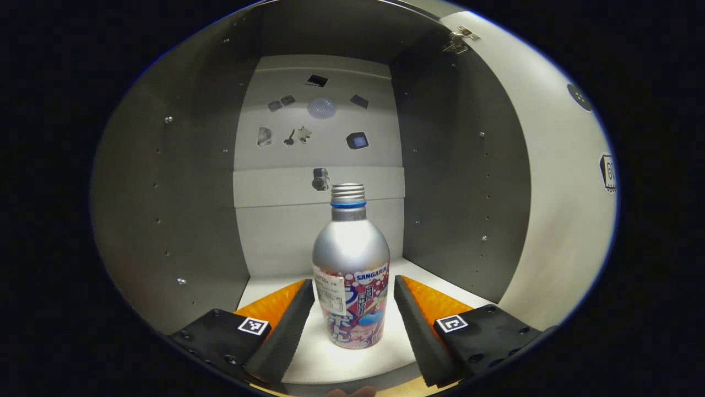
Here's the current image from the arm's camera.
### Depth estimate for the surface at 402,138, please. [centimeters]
About 38.3 centimeters

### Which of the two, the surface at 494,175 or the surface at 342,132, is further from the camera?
The surface at 342,132

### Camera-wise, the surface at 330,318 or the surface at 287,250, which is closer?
The surface at 330,318

